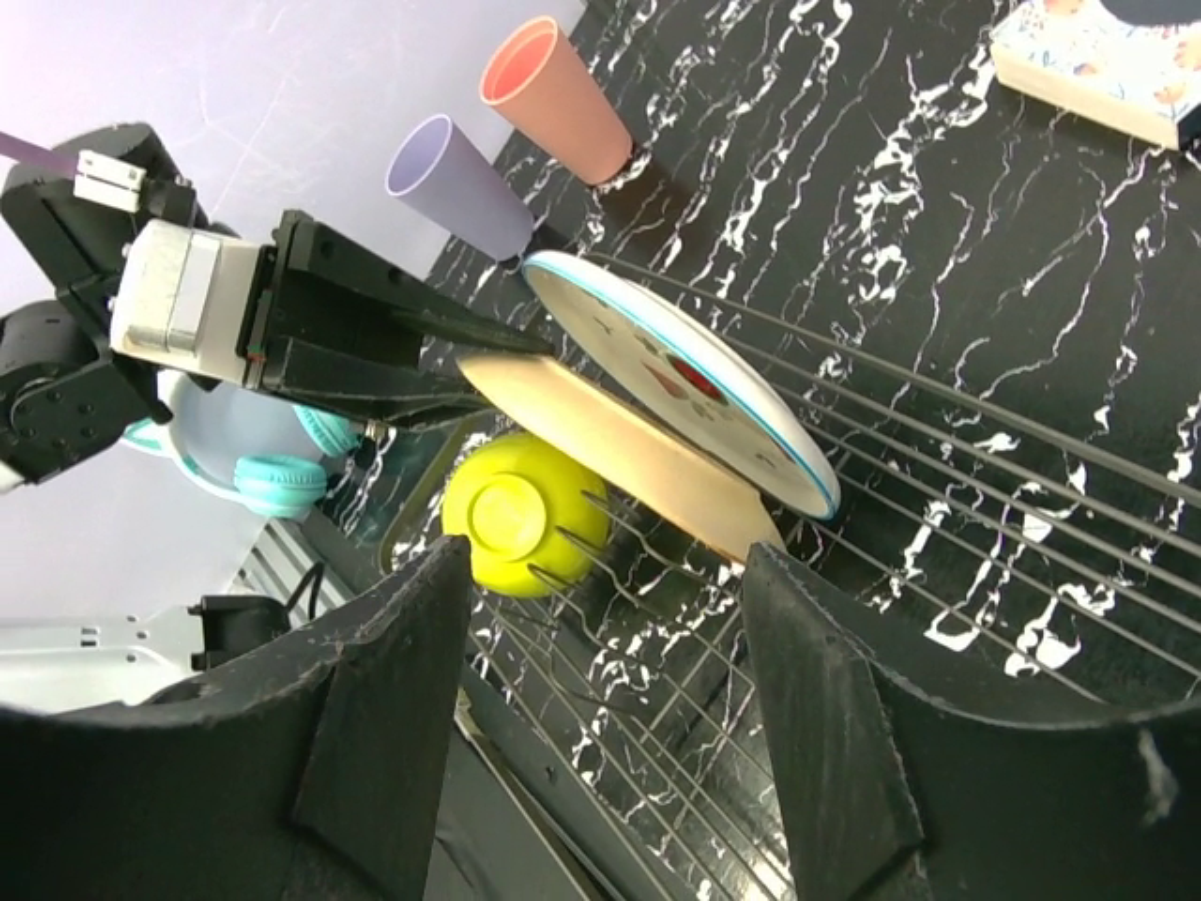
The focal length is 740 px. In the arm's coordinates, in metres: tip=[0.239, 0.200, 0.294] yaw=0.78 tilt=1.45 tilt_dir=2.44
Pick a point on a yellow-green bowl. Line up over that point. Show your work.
Yellow-green bowl: at (515, 492)
Going straight down, the gripper lands at: (962, 747)
Offset right in the image ≈ -0.192 m
Offset up in the image ≈ 0.153 m
Image right, in the arm's axes = (cos(yaw), sin(yaw)) = (cos(0.78), sin(0.78)) = (0.711, 0.703)
Image up, in the arm's axes = (-sin(yaw), cos(yaw)) = (-0.703, 0.711)
Move = offset right * image right + offset up * image up = -0.192 * (0.711, 0.703) + 0.153 * (-0.703, 0.711) = (-0.244, -0.026) m
Target = tip + move = (0.239, 0.200) + (-0.244, -0.026) = (-0.005, 0.174) m
Length of the move = sqrt((-0.244)^2 + (-0.026)^2) = 0.245 m
Lined up before moving (within 0.02 m)? 0.245 >= 0.02, so no
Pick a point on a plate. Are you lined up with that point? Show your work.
Plate: at (665, 342)
Going straight down, the gripper lands at: (962, 747)
Offset right in the image ≈ -0.037 m
Offset up in the image ≈ 0.139 m
Image right, in the arm's axes = (cos(yaw), sin(yaw)) = (cos(0.78), sin(0.78)) = (0.711, 0.703)
Image up, in the arm's axes = (-sin(yaw), cos(yaw)) = (-0.703, 0.711)
Move = offset right * image right + offset up * image up = -0.037 * (0.711, 0.703) + 0.139 * (-0.703, 0.711) = (-0.124, 0.073) m
Target = tip + move = (0.239, 0.200) + (-0.124, 0.073) = (0.115, 0.273) m
Length of the move = sqrt((-0.124)^2 + 0.073^2) = 0.144 m
Lined up (within 0.02 m)? 0.144 >= 0.02, so no
